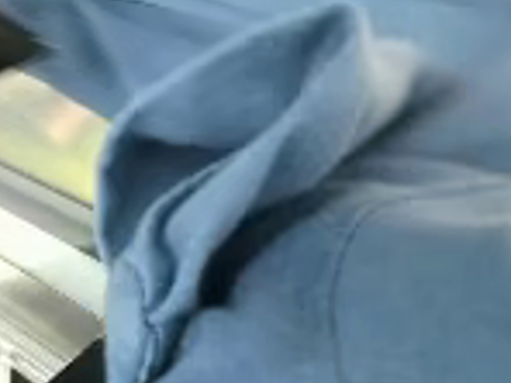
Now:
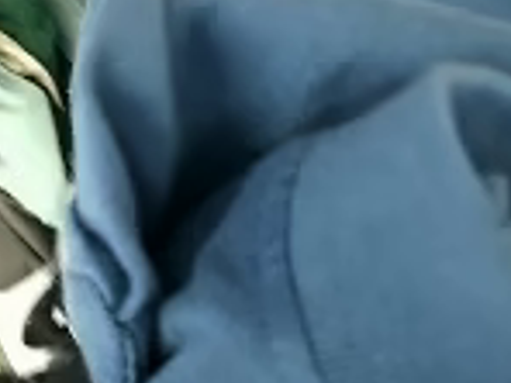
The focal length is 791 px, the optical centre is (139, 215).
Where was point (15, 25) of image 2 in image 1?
out of view
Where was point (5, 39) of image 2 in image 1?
out of view
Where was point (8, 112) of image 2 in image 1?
out of view
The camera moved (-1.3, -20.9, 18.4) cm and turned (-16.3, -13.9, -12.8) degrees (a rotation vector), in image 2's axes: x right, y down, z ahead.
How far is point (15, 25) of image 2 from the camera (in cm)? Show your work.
In image 1: out of view, so can't triangulate
Depth by eye: about 59.4 cm
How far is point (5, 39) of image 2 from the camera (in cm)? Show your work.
In image 1: out of view, so can't triangulate
Depth by eye: about 59.6 cm
